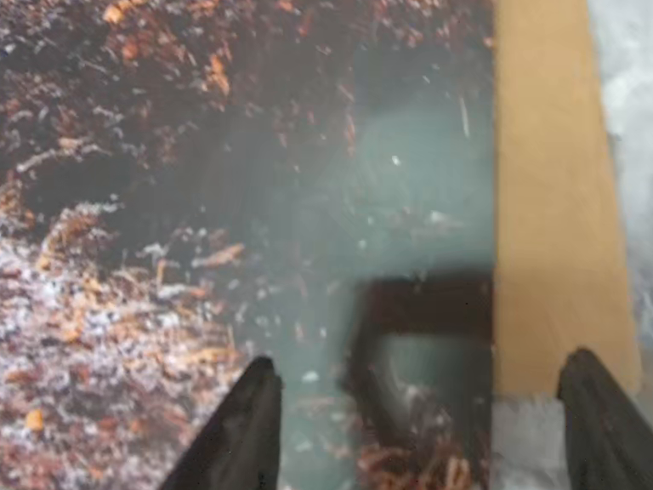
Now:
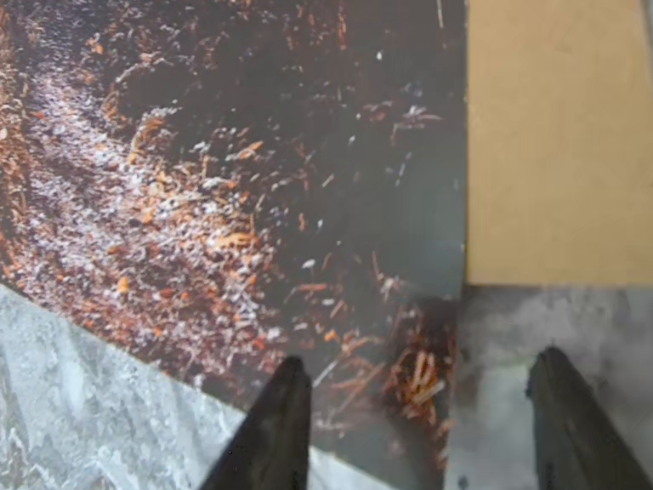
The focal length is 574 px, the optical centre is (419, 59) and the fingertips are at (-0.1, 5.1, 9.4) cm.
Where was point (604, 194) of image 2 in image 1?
[578, 310]
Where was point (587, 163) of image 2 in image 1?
[560, 285]
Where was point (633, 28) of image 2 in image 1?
[601, 171]
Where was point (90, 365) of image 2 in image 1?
out of view
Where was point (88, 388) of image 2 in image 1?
out of view
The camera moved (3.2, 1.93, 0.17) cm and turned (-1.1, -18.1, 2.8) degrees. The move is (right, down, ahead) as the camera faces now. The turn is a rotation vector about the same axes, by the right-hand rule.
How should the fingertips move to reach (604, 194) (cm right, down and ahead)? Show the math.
In image 1: (578, 310)
Lens distortion: small
With the camera's turn undone = (578, 310) rotated by (1.1, 18.1, -2.8) degrees = (812, 322)
Parallax in x = 812 − 604 = 208 px
Pixels from centre = 812 − 419 = 393 px
Depth = (focal length × move right − pixels from centre × move ahead) ÷ parallax = (574 × 3.2 − 393 × 0.17) ÷ 208 = (1836.8 − 66.81) ÷ 208 = 1769.99 ÷ 208 = 8.5 cm
Right of the camera = (x − centre x) × depth ÷ focal length = (604 − 419) × 8.5 ÷ 574 = 2.7 cm
Down from the camera = (y − centre y) × depth ÷ focal length = (194 − 59) × 8.5 ÷ 574 = 2.0 cm
Offset = (right, down, depth) − fingertips = (2.7, 2.0, 8.5) − (-0.1, 5.1, 9.4) = (2.8, -3.1, -0.9) cm
Would closing now pinch that exact spot? no
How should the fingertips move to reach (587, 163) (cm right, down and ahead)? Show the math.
In image 1: (560, 285)
Lens distortion: small
With the camera's turn undone = (560, 285) rotated by (1.1, 18.1, -2.8) degrees = (787, 291)
Parallax in x = 787 − 587 = 200 px
Pixels from centre = 787 − 419 = 368 px
Depth = (focal length × move right − pixels from centre × move ahead) ÷ parallax = (574 × 3.2 − 368 × 0.17) ÷ 200 = (1836.8 − 62.56) ÷ 200 = 1774.24 ÷ 200 = 8.9 cm
Right of the camera = (x − centre x) × depth ÷ focal length = (587 − 419) × 8.9 ÷ 574 = 2.6 cm
Down from the camera = (y − centre y) × depth ÷ focal length = (163 − 59) × 8.9 ÷ 574 = 1.6 cm
Offset = (right, down, depth) − fingertips = (2.6, 1.6, 8.9) − (-0.1, 5.1, 9.4) = (2.7, -3.5, -0.5) cm
Would closing now pinch that exact spot? no
